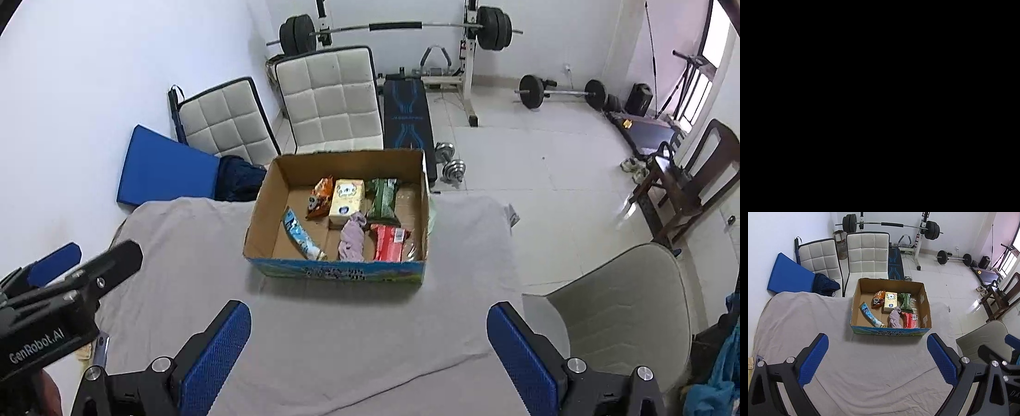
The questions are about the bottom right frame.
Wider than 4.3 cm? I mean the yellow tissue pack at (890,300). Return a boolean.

True

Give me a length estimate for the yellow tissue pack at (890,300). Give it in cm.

10.1

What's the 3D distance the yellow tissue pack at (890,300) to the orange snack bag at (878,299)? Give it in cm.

5.9

